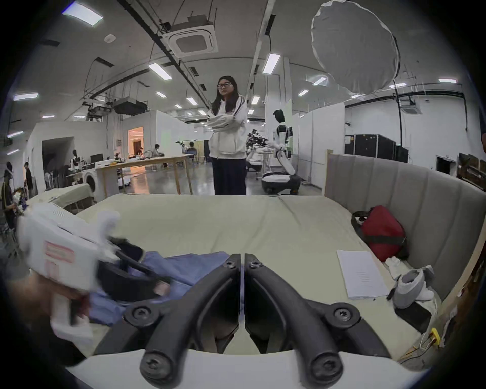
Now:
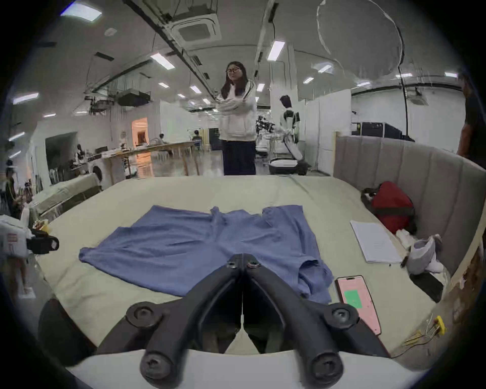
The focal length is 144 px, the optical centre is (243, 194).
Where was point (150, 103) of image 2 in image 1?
[147, 113]
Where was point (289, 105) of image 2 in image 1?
[282, 120]
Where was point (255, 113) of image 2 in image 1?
[246, 129]
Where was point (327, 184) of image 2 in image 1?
[316, 206]
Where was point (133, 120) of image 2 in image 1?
[129, 129]
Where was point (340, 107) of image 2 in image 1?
[333, 121]
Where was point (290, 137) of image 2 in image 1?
[283, 152]
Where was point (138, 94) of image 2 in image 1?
[135, 102]
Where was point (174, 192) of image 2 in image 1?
[161, 214]
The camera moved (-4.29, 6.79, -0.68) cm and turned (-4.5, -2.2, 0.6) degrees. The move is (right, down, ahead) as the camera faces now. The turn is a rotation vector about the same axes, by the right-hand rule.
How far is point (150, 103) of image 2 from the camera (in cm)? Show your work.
In image 1: (147, 113)
Lens distortion: too large to triangulate
Estimated depth ≈ 514.3 cm
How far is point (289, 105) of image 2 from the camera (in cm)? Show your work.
In image 1: (282, 120)
Lens distortion: too large to triangulate
Estimated depth ≈ 217.5 cm
